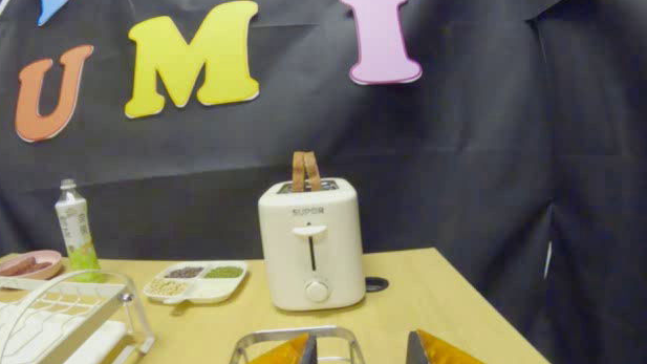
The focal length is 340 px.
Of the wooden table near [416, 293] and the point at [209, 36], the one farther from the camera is the point at [209, 36].
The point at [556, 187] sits 674 mm from the camera.
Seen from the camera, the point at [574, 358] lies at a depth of 510 mm.
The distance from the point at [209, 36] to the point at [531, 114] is 815 mm.
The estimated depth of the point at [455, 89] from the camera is 730 mm.
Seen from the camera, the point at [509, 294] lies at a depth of 739 mm.
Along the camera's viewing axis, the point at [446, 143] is 735 mm out.
